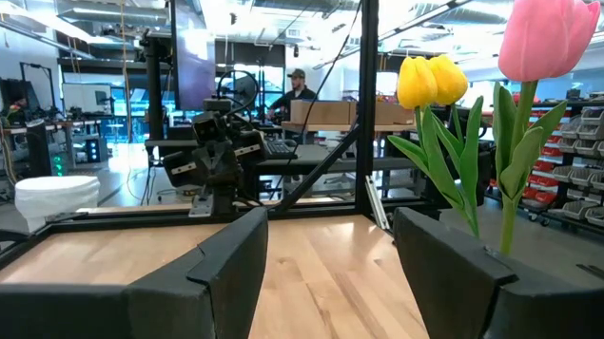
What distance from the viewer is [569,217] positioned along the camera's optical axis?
9.741 feet

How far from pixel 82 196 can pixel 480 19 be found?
18.208ft

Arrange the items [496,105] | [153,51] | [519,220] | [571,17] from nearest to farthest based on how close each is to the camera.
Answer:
[571,17] → [496,105] → [153,51] → [519,220]

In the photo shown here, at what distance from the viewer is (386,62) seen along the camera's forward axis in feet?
16.839

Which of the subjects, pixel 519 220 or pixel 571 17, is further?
pixel 519 220

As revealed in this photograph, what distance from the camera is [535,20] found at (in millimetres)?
156

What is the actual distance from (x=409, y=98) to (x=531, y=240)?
10.846ft

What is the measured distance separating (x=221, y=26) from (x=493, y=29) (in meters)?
4.488

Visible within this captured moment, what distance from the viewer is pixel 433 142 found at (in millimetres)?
279

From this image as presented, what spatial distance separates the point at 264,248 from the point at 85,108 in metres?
6.502

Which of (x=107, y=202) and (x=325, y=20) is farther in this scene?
(x=325, y=20)

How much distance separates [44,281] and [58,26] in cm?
616.0

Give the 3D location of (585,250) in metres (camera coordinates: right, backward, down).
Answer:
(2.436, -2.596, 0.695)

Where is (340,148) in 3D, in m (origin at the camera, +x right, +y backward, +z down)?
(0.099, -0.806, -0.054)

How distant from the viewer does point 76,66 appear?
5.300 metres

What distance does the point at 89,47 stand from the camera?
5.390 meters

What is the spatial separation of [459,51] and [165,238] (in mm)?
5932

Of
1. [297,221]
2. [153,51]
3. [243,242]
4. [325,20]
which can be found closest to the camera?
[243,242]

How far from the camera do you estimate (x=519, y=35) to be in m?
0.162

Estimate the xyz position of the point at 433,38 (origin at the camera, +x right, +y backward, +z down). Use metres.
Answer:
(2.255, -5.268, -2.252)

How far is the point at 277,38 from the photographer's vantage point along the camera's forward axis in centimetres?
522.5

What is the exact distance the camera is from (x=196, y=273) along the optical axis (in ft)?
0.204

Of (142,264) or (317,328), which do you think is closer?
(317,328)
